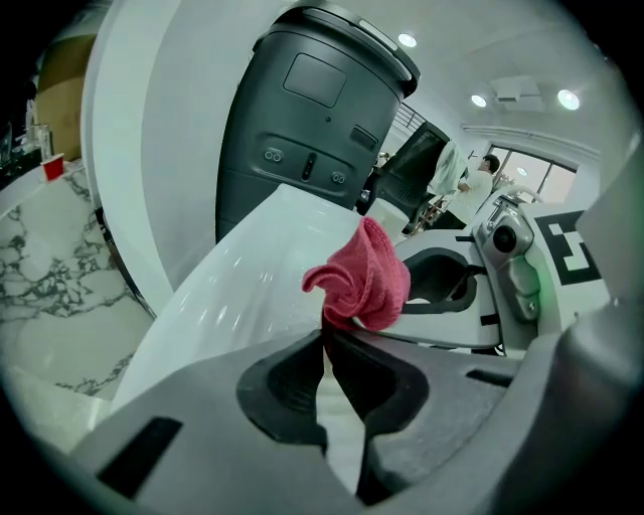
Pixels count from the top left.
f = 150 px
**Question:** Which is nearer to the camera, would you say: the spot at column 194, row 254 or the spot at column 366, row 233?
**Answer:** the spot at column 366, row 233

**Question:** what is distance of the spot at column 188, row 318 to the camera
**Answer:** around 8.3 cm

**Question:** The spot at column 243, row 305 further away than the spot at column 279, row 310?
**Answer:** no

**Question:** Is the spot at column 423, row 284 nearer to the camera than the spot at column 416, row 143, or the other way round?
**Answer:** the spot at column 423, row 284

